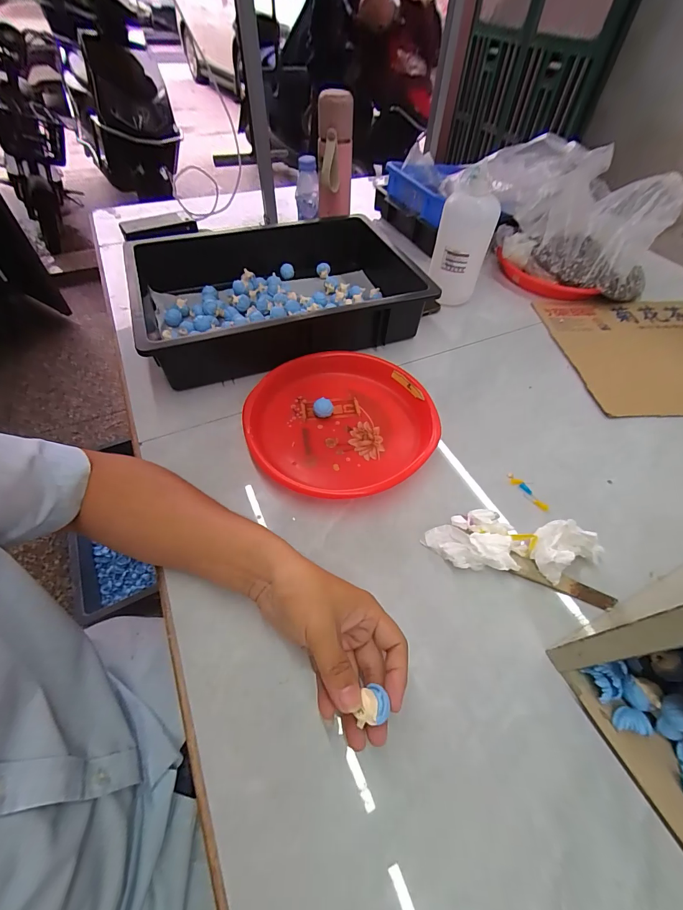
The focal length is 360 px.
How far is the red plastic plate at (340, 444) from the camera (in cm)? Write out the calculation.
Opposite edges: (241, 425), (440, 425)
Real span: about 27.5 cm
Span in pixels = 440 - 241 = 199 px
Depth = focal length * real span / span in pixels = 360 * 27.5 / 199 = 49.7 cm
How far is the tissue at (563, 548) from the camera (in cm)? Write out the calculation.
Opposite edges: (536, 565), (596, 533)
Real span: about 7.5 cm
Span in pixels = sqrt((596 - 536)^2 + (565 - 533)^2) = 68 px
Depth = focal length * real span / span in pixels = 360 * 7.5 / 68 = 39.7 cm
